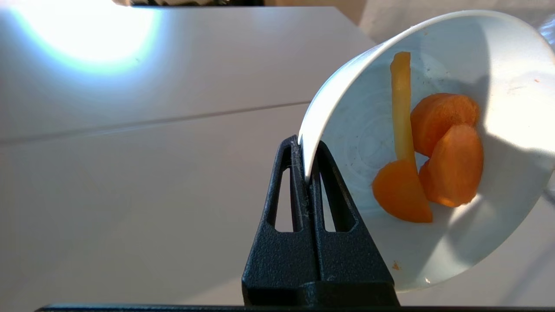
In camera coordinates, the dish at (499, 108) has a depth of 16 cm.
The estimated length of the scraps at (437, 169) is 5 cm.
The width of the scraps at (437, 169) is 3 cm.
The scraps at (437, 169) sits 17 cm from the camera.
